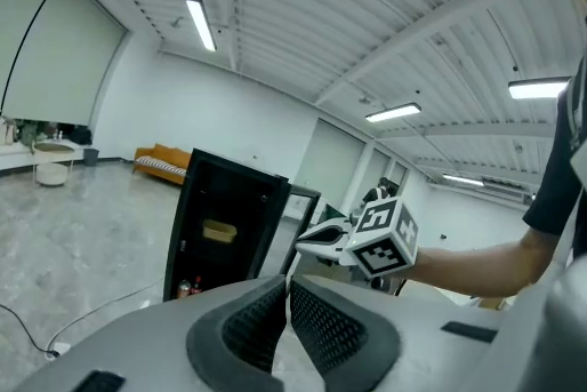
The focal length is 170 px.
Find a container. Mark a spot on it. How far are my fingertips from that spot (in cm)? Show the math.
Where the fingertips would meet: pixel (298, 271), depth ≈ 11.0 cm
Container: pixel (220, 232), depth ≈ 79.6 cm
Forward = object depth - fingertip depth = 79.6 - 11.0 = 68.6 cm
Right of the fingertips ≈ -33.0 cm
Down from the fingertips ≈ 14.5 cm
Straight-line distance = √(forward² + right² + down²) = √(68.6² + (-33.0)² + 14.5²) = 77.5 cm
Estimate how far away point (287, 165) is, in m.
4.107
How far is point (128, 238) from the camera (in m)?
1.307
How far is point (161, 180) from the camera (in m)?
3.209
